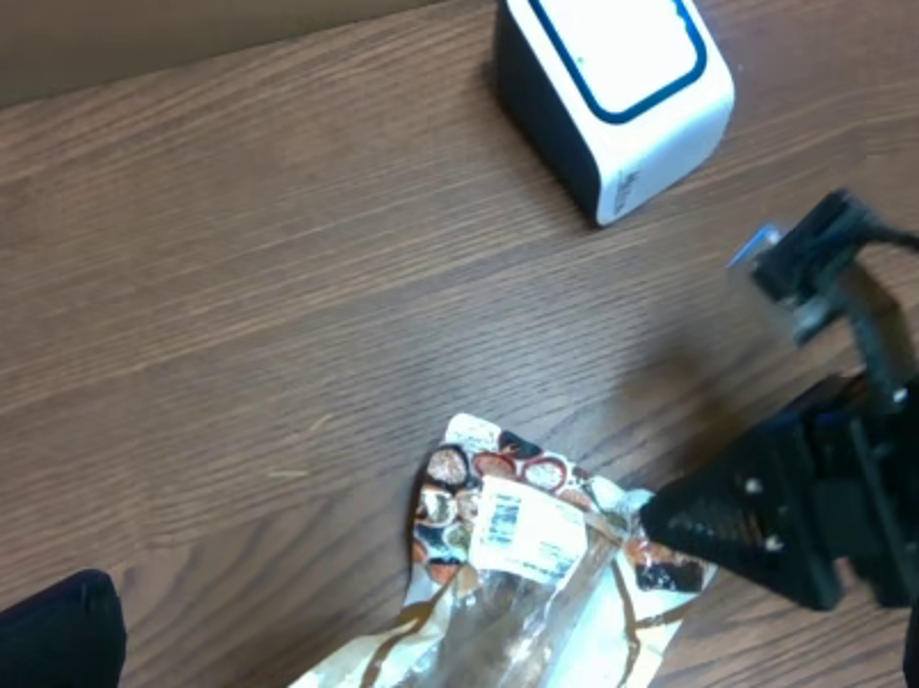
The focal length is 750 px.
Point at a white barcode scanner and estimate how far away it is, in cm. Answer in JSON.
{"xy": [616, 83], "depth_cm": 35.2}
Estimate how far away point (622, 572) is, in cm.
35.4
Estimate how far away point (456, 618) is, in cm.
34.0
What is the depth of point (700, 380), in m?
0.389
